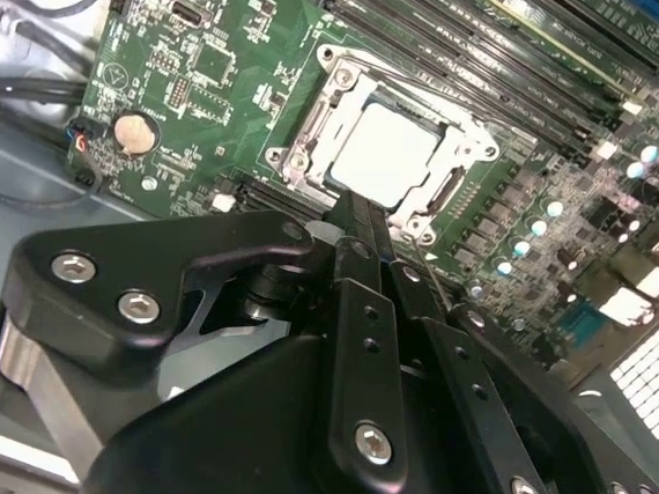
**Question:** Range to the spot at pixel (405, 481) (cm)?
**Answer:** 6.1 cm

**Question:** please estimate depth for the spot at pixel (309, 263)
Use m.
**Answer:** 0.113 m

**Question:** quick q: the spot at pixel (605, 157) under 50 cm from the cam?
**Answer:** yes

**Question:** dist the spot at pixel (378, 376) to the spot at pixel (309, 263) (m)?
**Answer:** 0.043 m

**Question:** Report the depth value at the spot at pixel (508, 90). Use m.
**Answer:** 0.218 m

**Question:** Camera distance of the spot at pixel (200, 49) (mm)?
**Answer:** 216 mm

